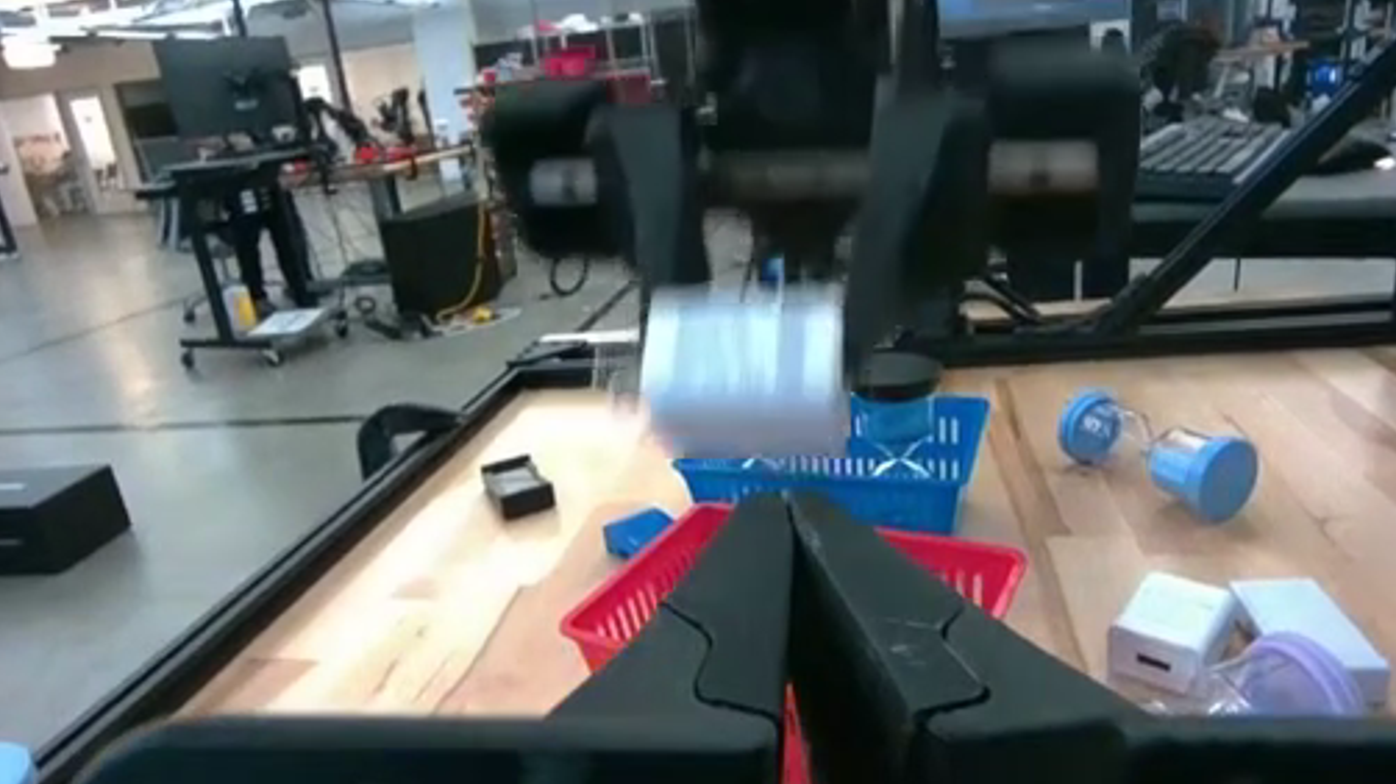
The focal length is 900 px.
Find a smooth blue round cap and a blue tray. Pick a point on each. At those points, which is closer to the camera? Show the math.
Smooth blue round cap: pixel (1094, 415), depth ≈ 53.0 cm
Blue tray: pixel (907, 499), depth ≈ 43.6 cm
Comparison: 43.6 < 53.0
Answer: blue tray
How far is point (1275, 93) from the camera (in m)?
4.26
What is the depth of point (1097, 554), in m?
0.45
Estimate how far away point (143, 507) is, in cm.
278.0
